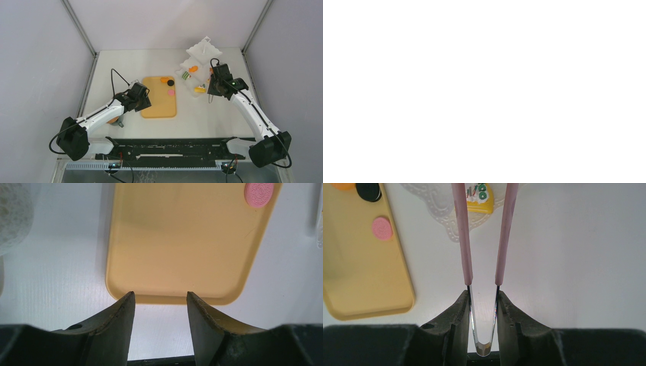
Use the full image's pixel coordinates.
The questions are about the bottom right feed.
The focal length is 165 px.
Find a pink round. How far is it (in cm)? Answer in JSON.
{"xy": [382, 228], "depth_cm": 32.4}
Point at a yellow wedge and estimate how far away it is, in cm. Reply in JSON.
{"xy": [479, 205], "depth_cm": 26.3}
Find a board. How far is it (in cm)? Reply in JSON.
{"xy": [357, 282], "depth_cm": 36.5}
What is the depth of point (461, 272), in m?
0.330
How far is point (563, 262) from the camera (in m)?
0.303
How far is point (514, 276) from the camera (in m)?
0.320
